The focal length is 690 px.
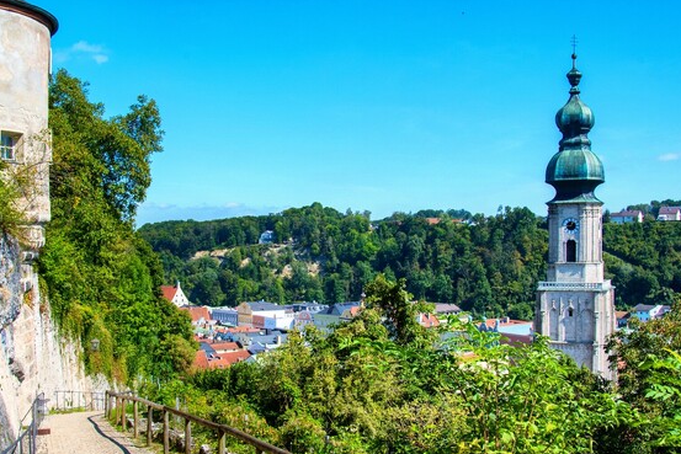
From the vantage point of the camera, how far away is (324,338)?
1859 cm

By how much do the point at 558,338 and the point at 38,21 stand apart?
43.8m

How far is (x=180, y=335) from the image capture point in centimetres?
3247

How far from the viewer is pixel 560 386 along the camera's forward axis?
5.36 meters

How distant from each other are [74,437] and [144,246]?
22192 mm

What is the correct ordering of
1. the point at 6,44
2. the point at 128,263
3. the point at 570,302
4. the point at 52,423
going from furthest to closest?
the point at 570,302, the point at 128,263, the point at 52,423, the point at 6,44

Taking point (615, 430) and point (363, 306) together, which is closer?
point (615, 430)

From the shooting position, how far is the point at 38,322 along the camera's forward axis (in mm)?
17084

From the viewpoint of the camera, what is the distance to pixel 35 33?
1186cm

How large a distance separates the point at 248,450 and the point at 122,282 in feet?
66.6

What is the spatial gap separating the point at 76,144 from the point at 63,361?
23.8 feet

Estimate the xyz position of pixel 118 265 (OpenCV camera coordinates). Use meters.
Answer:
(-8.13, 1.40, 24.75)

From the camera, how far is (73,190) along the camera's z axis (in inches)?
874

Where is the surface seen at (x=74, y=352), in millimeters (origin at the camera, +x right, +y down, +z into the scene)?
(-8464, 3997, 21265)

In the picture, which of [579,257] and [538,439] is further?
[579,257]

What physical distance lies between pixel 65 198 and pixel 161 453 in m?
14.6

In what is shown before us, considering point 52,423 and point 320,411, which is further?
point 52,423

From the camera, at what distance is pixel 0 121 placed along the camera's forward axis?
1140cm

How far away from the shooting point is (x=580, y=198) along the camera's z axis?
50627mm

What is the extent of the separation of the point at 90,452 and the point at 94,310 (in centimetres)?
1363

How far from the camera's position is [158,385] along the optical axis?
77.7 feet

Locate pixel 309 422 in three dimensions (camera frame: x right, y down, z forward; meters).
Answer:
(-0.40, 2.51, 8.68)

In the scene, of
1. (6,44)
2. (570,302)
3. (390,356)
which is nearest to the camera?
(390,356)
